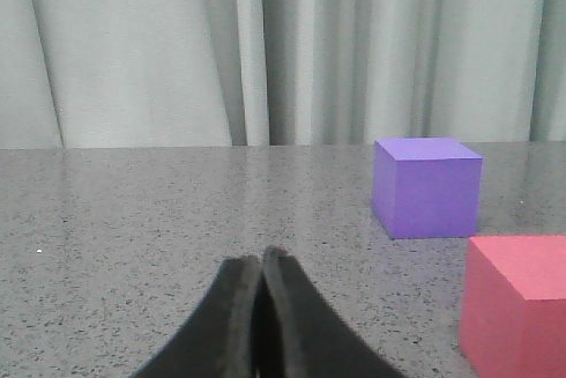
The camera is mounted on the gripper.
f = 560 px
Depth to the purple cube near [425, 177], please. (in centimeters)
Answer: 39.8 cm.
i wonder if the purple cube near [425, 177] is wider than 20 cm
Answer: No.
